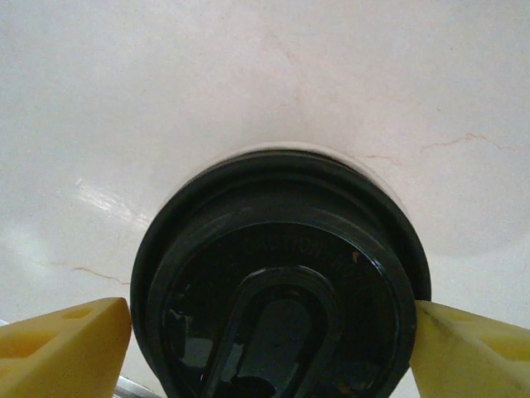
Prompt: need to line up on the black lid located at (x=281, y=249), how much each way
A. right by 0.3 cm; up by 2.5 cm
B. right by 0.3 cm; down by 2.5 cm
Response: A.

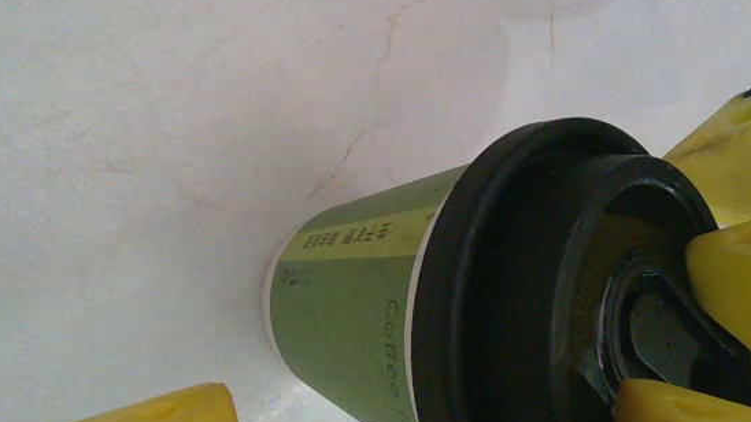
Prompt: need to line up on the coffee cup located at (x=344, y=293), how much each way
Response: Left by 1.7 cm; up by 0.2 cm

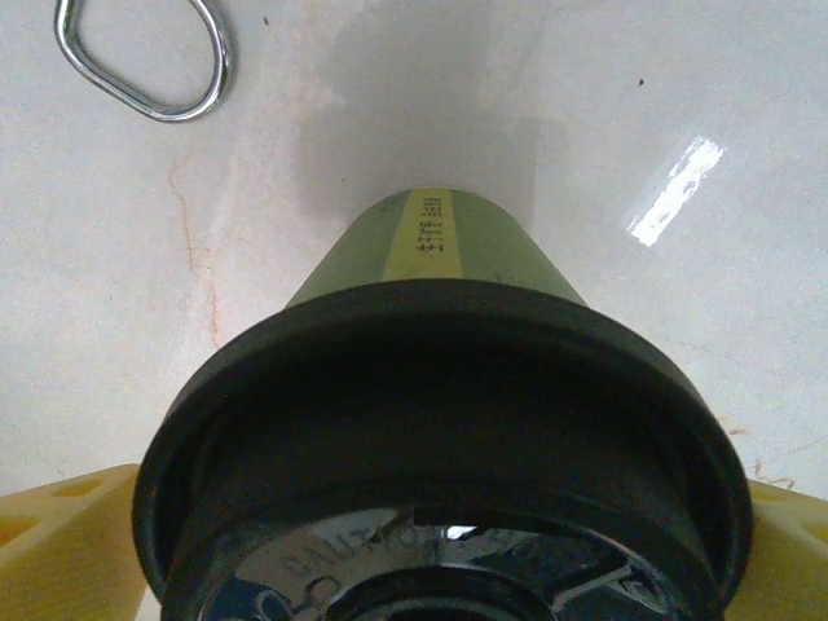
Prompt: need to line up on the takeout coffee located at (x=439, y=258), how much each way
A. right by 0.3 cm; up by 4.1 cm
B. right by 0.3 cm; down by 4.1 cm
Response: A.

